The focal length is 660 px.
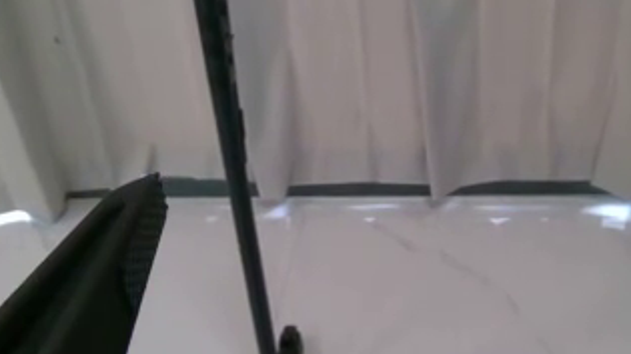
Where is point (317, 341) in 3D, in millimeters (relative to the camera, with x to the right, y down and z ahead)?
(6, 288, 1126)

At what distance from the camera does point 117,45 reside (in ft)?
4.74

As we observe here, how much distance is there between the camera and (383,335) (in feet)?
3.69

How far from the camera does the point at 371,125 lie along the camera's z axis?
1.47 metres

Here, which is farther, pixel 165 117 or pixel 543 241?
pixel 165 117

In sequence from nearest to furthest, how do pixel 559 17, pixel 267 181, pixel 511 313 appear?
pixel 511 313
pixel 559 17
pixel 267 181

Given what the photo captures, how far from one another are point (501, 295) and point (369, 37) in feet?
1.93

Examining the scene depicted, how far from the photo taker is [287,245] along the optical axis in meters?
1.39

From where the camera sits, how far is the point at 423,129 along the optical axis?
4.606 ft

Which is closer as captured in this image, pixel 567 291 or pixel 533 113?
pixel 567 291

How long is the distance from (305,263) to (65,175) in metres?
0.64

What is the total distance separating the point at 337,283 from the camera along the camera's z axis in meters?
1.26

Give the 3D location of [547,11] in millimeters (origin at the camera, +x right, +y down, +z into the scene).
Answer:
(473, -336, 1305)

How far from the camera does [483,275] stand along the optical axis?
48.89 inches

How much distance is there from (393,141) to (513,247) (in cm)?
36.1

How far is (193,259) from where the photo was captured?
136.4 cm

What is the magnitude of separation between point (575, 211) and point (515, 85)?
0.31m

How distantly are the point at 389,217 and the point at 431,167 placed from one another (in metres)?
0.15

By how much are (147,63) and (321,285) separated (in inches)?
24.75

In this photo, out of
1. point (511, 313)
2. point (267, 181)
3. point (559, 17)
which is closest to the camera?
point (511, 313)

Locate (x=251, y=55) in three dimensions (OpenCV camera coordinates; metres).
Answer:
(-0.127, -0.247, 1.358)

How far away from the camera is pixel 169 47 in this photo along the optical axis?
4.672 ft
